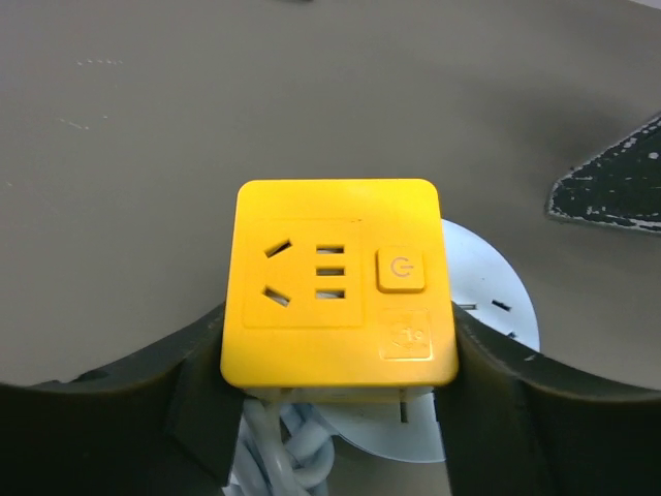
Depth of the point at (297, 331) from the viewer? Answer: 9.8 centimeters
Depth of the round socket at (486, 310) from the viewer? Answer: 16.1 centimeters
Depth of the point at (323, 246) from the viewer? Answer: 10.7 centimeters
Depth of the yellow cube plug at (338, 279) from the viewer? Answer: 10.3 centimeters
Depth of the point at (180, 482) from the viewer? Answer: 8.3 centimeters
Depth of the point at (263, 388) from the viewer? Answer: 9.9 centimeters
